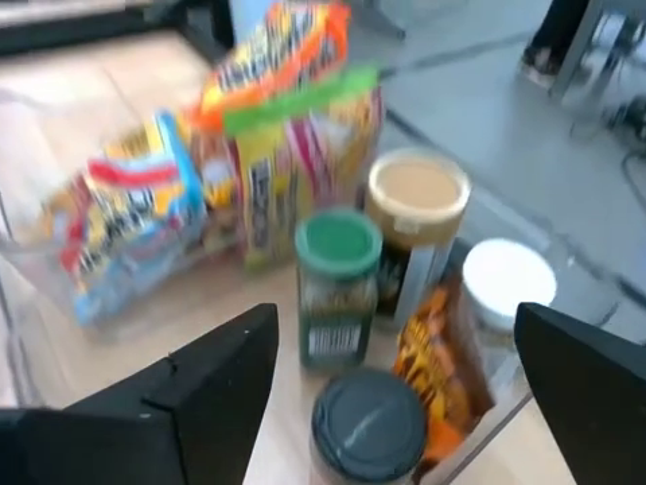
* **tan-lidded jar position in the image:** <416, 204>
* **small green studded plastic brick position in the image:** Not in the image
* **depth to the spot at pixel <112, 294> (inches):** 11.9
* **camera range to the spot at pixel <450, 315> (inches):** 7.7
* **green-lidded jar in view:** YES
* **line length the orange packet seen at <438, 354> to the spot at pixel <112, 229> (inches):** 8.8
